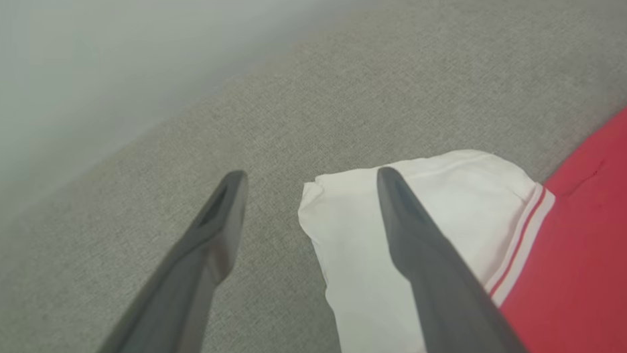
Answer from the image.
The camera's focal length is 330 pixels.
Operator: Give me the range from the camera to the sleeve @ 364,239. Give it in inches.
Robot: 8.3 in
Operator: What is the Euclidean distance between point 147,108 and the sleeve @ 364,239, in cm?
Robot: 36.1 cm
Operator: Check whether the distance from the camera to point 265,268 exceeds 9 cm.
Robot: Yes
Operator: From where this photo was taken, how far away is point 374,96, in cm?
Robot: 26.5 cm
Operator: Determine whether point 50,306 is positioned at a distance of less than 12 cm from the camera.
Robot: No
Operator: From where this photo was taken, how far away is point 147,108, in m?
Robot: 0.436 m
